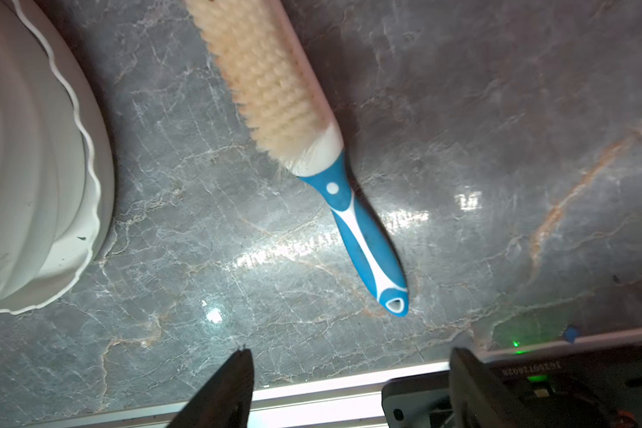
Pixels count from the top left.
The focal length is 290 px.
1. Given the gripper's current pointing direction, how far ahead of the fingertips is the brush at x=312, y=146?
6.7 centimeters
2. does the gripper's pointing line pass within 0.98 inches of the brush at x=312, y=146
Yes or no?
no
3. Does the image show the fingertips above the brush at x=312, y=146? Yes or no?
no
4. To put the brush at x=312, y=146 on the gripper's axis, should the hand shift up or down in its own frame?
up
